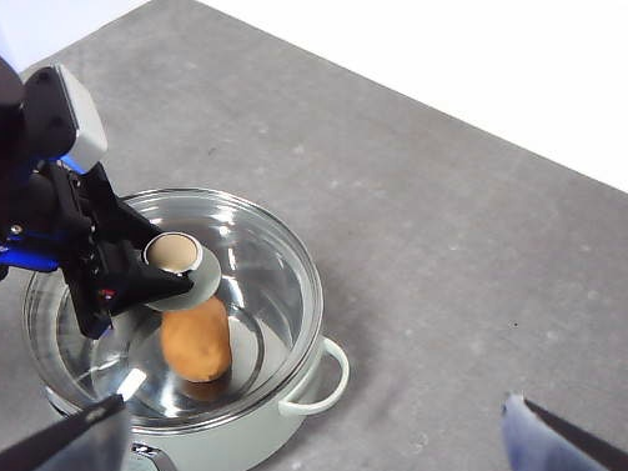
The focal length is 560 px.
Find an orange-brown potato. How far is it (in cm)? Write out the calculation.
Pixel: (196, 336)
Edge pixels: (161, 346), (229, 336)
Apparent size = sqrt((229 - 161)**2 + (346 - 336)**2) = 69 px
Physical size ~ 6.0 cm
Depth = focal length * physical size / apparent size = 560 * 6.0 / 69 = 48.7 cm
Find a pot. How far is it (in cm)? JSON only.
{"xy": [199, 434], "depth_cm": 41.4}
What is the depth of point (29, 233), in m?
0.340
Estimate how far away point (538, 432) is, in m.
0.113
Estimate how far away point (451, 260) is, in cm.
68.8
